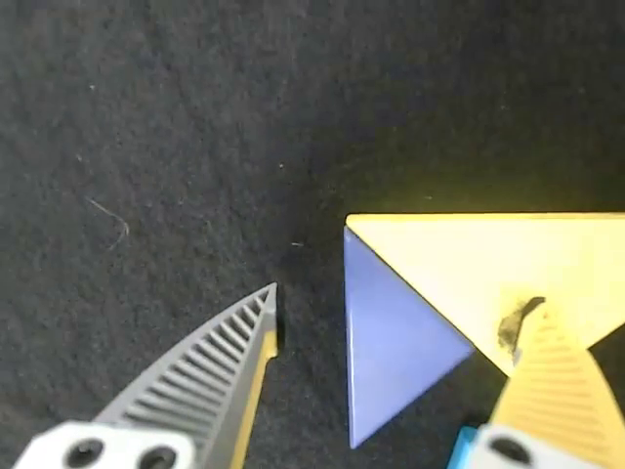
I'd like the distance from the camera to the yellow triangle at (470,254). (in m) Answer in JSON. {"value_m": 0.11}
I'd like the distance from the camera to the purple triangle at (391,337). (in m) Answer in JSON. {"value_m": 0.12}
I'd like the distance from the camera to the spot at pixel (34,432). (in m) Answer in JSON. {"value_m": 0.15}
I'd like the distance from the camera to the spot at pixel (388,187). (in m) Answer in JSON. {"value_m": 0.11}
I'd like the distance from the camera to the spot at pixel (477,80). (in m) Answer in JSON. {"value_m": 0.10}
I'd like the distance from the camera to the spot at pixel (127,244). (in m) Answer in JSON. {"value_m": 0.12}
